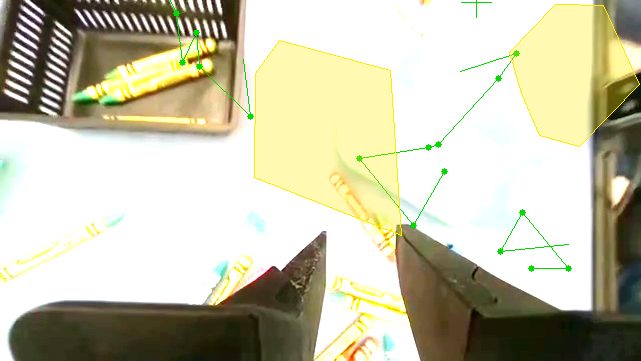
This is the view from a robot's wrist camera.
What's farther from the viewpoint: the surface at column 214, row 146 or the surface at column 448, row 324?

The surface at column 214, row 146.

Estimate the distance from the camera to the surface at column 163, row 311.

0.035m.

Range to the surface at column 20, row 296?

0.231m.

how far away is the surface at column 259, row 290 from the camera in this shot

0.063m.

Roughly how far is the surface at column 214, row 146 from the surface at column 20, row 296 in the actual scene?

0.175m.

